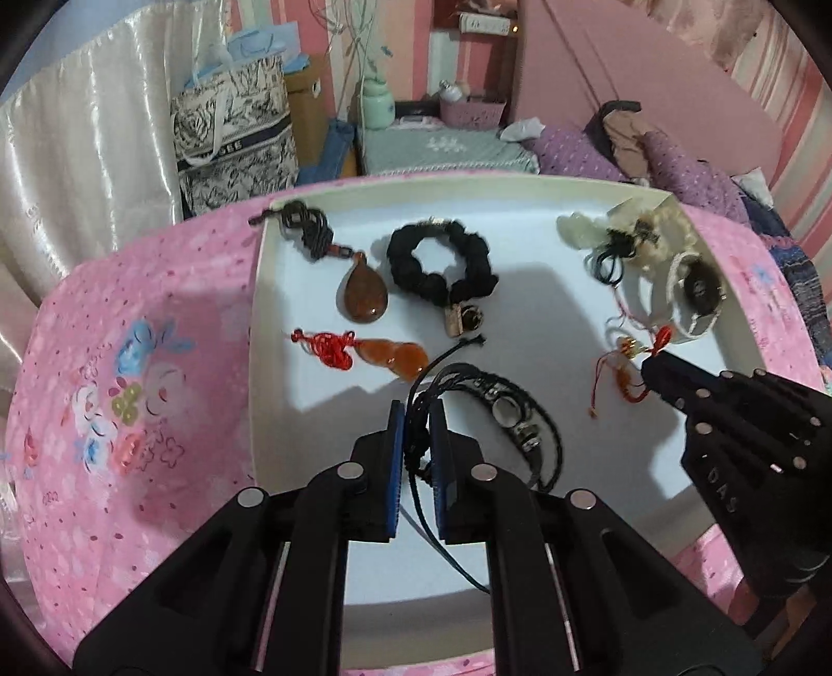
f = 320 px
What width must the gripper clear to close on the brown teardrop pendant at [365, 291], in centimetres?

2.2 cm

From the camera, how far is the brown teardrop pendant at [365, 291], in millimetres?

169 mm

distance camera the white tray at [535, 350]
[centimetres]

16.7 cm

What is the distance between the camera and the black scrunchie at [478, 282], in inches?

6.7 in

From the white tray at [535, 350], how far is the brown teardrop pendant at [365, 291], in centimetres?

9.8 cm

